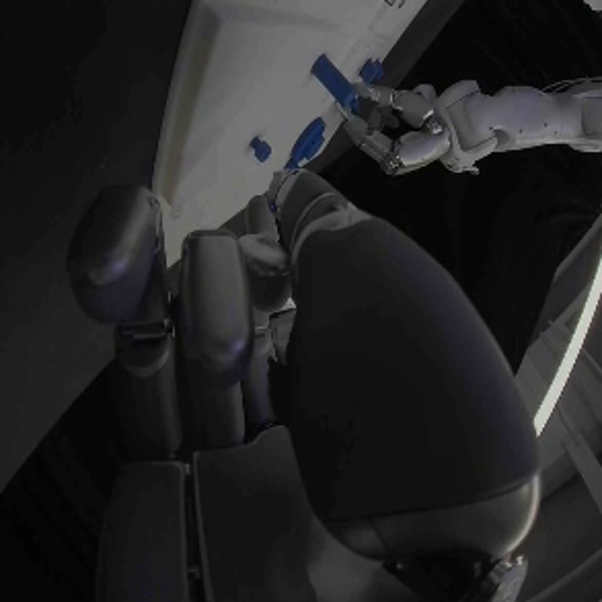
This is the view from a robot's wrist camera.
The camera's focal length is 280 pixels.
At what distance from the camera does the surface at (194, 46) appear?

3.6 in

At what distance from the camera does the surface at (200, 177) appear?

6.3 in

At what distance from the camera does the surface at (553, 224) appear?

36.6 in

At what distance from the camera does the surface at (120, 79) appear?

3.3 in

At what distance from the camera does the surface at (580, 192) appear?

33.9 in

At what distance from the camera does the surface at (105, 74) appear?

3.0 in

